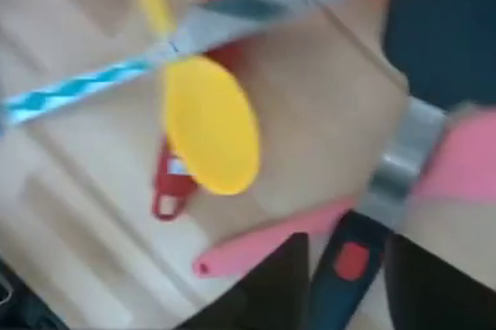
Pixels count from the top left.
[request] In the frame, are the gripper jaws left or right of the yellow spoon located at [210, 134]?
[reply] right
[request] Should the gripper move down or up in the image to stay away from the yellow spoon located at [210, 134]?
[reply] down
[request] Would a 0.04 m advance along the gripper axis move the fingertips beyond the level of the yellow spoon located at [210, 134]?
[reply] no
